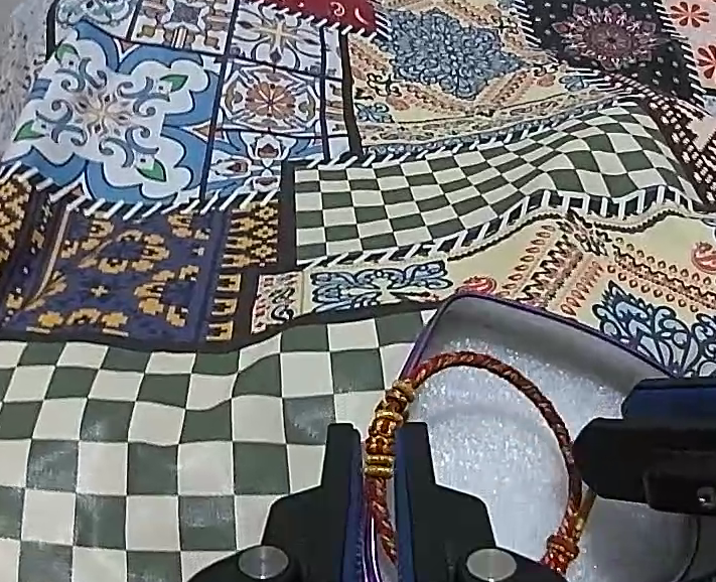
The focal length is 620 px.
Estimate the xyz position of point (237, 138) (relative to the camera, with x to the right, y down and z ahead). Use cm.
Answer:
(-7.0, -8.8, 34.8)

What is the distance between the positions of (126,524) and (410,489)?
0.297ft

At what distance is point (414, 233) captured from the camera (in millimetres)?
269

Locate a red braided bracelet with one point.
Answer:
(506, 395)

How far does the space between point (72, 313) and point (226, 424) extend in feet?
0.278

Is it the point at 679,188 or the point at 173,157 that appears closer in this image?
the point at 679,188

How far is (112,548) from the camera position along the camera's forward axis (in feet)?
0.474

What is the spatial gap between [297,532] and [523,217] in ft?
0.609

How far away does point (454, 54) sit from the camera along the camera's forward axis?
0.467m

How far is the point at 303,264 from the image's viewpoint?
0.835ft

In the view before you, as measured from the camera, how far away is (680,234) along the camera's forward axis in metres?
0.238

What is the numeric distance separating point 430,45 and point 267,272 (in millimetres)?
302

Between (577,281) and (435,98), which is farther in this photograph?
(435,98)

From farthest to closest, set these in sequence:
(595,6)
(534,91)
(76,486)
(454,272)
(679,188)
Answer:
1. (595,6)
2. (534,91)
3. (679,188)
4. (454,272)
5. (76,486)

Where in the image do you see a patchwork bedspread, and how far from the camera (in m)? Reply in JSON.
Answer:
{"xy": [432, 163], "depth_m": 0.332}

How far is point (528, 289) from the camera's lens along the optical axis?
205mm

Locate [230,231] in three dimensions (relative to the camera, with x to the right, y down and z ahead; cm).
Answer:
(-6.0, -2.8, 28.7)

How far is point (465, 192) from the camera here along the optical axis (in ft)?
0.964

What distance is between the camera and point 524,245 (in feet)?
0.746
